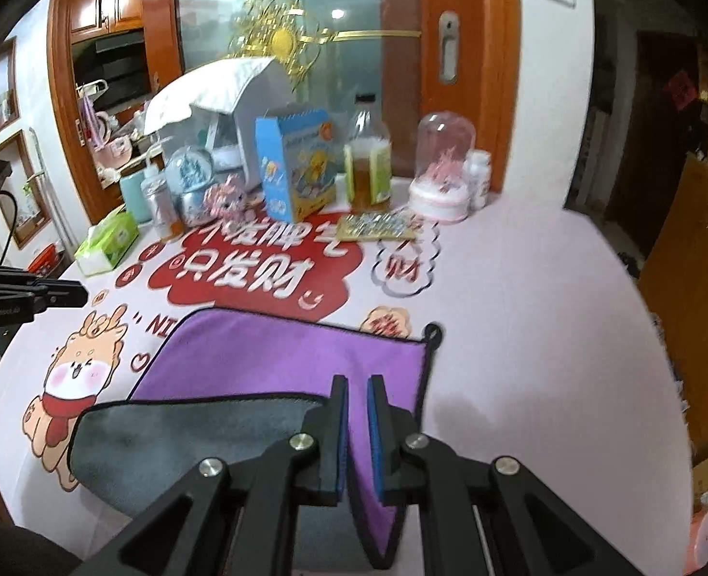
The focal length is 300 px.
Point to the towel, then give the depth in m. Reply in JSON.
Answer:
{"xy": [278, 365], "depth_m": 0.267}

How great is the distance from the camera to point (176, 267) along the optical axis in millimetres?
408

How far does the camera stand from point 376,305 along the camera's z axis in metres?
0.33

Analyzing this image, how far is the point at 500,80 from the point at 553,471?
0.62m

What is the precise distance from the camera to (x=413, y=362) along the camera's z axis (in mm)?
263

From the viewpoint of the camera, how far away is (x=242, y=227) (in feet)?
1.57

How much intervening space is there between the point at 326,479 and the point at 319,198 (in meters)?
0.48

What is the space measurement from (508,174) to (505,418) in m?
0.52

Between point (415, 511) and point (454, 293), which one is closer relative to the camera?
point (415, 511)

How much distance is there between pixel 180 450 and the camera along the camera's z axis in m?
0.19

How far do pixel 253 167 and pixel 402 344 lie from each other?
47.6 centimetres

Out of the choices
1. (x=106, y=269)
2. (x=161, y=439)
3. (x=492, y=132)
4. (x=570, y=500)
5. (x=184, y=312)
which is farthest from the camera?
(x=492, y=132)

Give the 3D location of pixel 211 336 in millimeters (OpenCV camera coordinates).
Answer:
(-158, 52, 295)

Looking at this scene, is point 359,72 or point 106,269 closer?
point 106,269

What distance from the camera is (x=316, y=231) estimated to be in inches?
17.73

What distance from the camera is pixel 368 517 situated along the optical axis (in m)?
0.16

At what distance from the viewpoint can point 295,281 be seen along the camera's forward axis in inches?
14.33

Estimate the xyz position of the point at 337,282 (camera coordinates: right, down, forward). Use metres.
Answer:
(-0.021, -0.007, 0.359)
